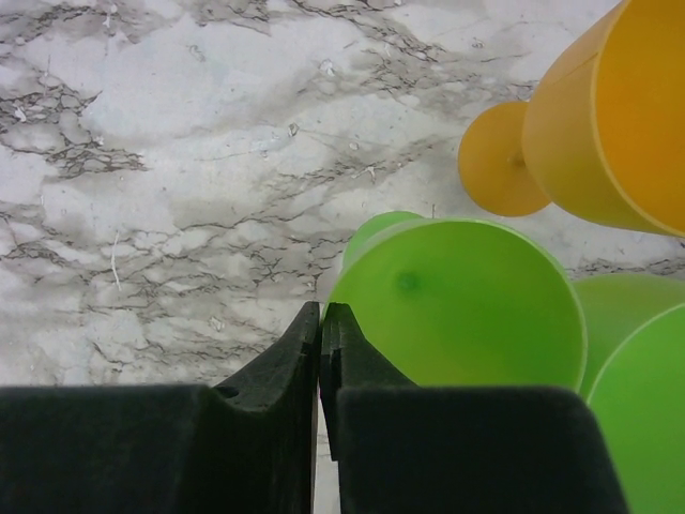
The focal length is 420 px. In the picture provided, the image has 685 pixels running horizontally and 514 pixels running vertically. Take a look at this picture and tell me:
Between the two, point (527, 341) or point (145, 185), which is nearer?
point (527, 341)

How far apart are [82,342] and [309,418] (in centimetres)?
27.6

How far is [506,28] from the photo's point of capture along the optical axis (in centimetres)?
26.6

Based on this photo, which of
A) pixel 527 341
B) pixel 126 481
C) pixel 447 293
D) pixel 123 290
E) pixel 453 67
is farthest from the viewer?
pixel 123 290

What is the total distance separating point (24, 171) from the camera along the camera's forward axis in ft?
0.934

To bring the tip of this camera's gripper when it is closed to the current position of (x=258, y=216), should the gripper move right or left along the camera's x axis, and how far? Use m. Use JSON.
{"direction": "left", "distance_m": 0.052}

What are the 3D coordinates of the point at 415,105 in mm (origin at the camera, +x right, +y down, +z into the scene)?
(46, -100, 274)

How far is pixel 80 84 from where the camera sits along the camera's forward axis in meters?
0.276

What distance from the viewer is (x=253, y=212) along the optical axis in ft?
0.938

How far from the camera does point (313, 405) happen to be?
0.334 ft

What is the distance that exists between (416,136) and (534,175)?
119mm

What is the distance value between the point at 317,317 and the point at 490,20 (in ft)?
0.791

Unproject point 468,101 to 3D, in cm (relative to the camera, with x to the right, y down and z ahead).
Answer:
(8.0, -10.3, 27.3)

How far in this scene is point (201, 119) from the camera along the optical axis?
0.278 meters

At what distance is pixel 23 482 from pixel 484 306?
0.569ft

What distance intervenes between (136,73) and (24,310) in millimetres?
186

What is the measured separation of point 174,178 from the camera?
0.284 m

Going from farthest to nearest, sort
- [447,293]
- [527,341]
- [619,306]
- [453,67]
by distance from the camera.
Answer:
[453,67], [447,293], [527,341], [619,306]

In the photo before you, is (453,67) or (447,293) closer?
(447,293)

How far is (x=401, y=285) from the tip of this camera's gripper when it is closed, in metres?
0.064

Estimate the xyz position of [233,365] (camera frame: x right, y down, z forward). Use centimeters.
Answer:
(-7.9, 7.6, 30.2)

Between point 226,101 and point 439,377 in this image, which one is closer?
point 439,377

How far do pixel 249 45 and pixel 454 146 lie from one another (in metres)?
0.148

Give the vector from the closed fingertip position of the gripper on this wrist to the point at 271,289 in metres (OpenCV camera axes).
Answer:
(-0.044, 0.003, 0.144)

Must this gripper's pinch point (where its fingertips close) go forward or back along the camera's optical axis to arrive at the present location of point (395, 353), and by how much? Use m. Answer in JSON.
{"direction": "forward", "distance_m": 0.039}

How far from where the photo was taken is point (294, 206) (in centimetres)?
28.5

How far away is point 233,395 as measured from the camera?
0.233 feet
